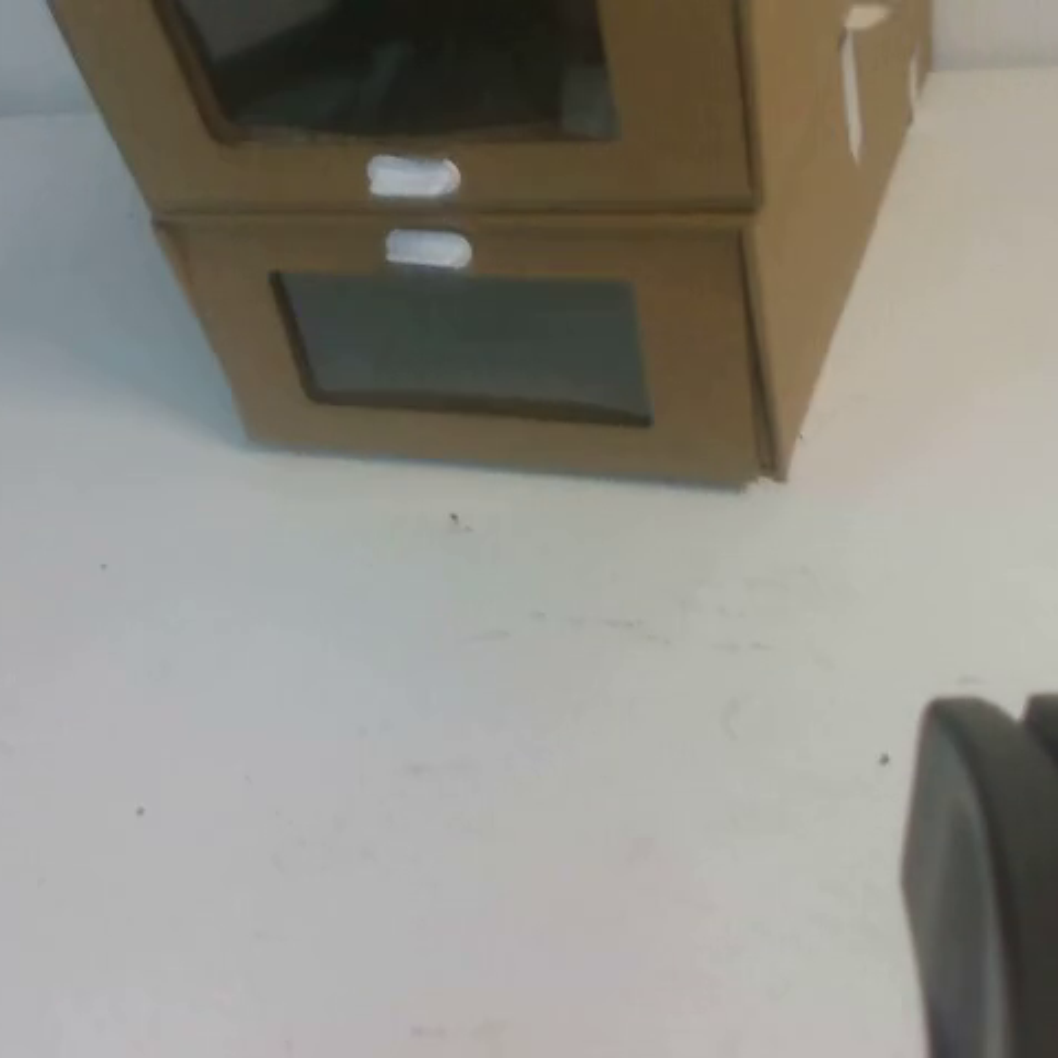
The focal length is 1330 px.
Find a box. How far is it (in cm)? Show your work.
Location: (241, 104)
Endpoints: (100, 106), (810, 106)
Apparent size = 810 − 100 = 710 px
Actual size ≈ 27.4 cm
Depth = focal length × actual size ÷ apparent size = 1330 × 27.4 ÷ 710 = 51.3 cm
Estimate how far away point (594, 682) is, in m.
0.526
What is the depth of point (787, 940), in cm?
43.5
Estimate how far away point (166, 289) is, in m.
0.812
